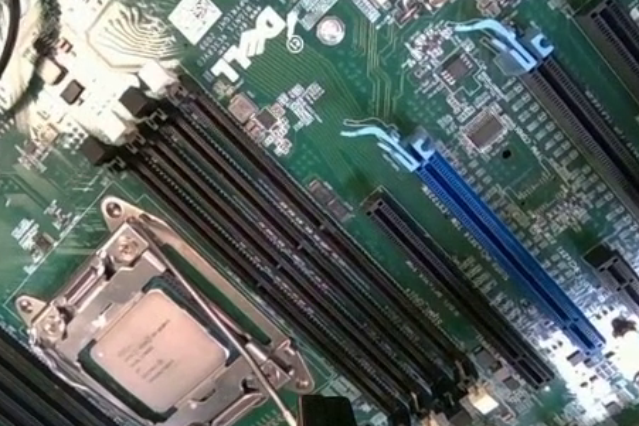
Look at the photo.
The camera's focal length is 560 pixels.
Please work out how wide the cpu is. In cm, please.

3.9

How far into the scene is the green motherboard, counting from the camera (cm)?

17.8

What depth would a depth sensor at the camera report for the cpu (cm)?

20.5

